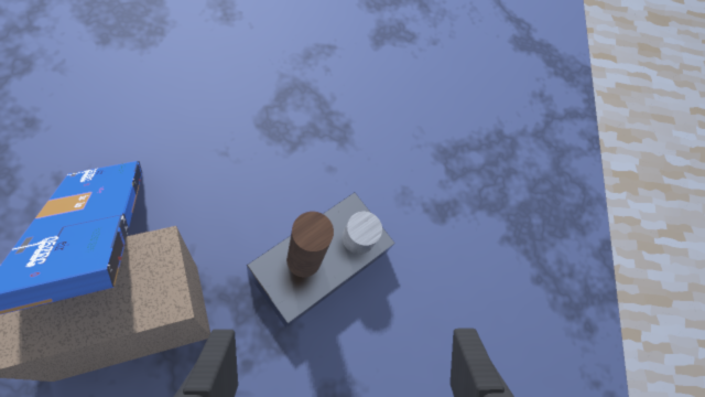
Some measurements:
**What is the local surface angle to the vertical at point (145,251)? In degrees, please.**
90

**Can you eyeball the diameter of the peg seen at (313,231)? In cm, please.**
2

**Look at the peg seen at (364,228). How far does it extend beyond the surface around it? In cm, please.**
2

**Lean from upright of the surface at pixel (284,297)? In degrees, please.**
90

